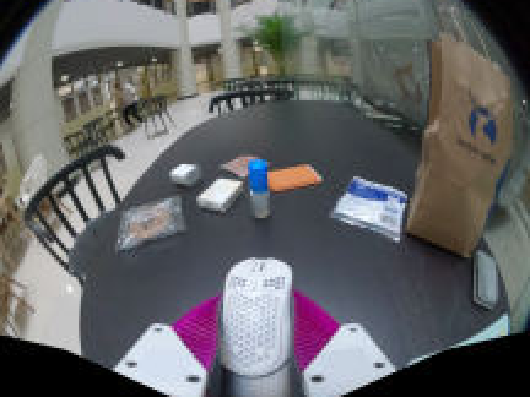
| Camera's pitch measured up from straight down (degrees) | 56 |
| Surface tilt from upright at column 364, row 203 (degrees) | 89 |
